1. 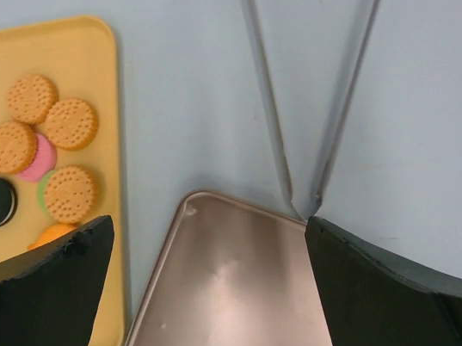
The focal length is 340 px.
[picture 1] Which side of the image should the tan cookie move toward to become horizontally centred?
right
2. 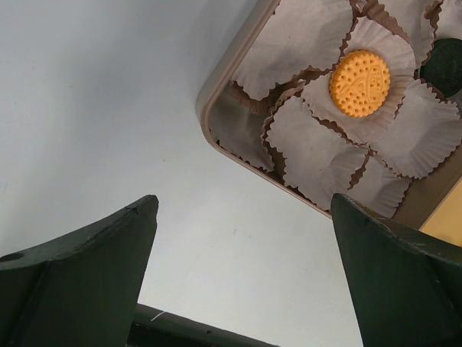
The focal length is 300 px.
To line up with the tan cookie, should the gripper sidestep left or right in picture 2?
right
